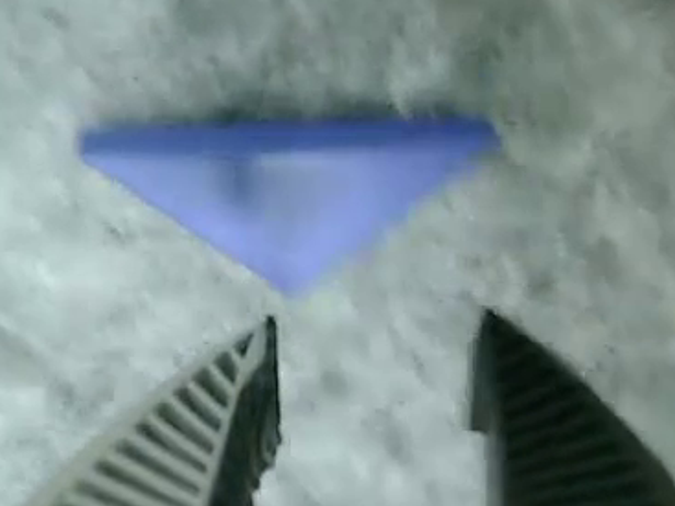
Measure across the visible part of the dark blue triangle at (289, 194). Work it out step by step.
Real size ≈ 3.2 cm
Edges: (288, 120), (291, 291)
Size in the image = √((291 − 288)² + (291 − 120)²) = 171 px
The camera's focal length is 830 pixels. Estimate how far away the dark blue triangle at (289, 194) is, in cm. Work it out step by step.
Depth = focal length × real size ÷ size in the image = 830 × 3.2 ÷ 171 = 15.5 cm
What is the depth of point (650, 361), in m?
0.17
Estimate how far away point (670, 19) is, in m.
0.15
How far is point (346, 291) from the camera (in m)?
0.17
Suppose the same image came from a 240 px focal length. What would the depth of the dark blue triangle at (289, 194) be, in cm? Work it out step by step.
Depth = focal length × real size ÷ size in the image = 240 × 3.2 ÷ 171 = 4.5 cm
